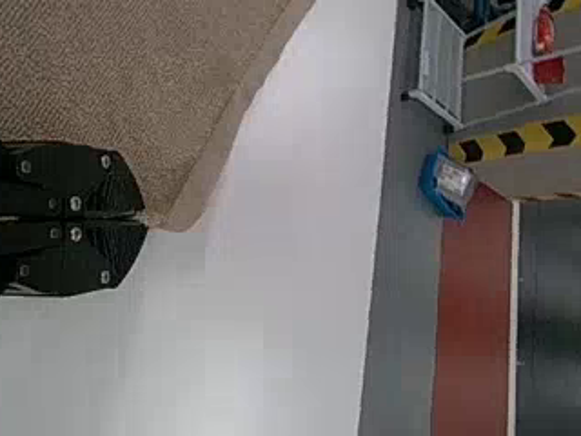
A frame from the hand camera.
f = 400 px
Guess how far pixel (329, 180) is from the lens.
A. 31.6 cm B. 46.4 cm C. 14.7 cm D. 21.5 cm
A.
For this photo, is pixel (196, 306) or pixel (427, 286) closer to the camera?
A. pixel (427, 286) B. pixel (196, 306)
B.
does the camera sit more than 50 cm from pixel (84, 44)
A. Yes B. No
B.
What's the camera's distance to pixel (187, 262)?
A. 23.5 cm B. 14.2 cm
A.
I need to know: is pixel (580, 402) over 100 cm from the camera?
A. Yes B. No
A.
the depth at pixel (503, 260)?
A. 400.3 cm B. 153.4 cm C. 247.8 cm
C.
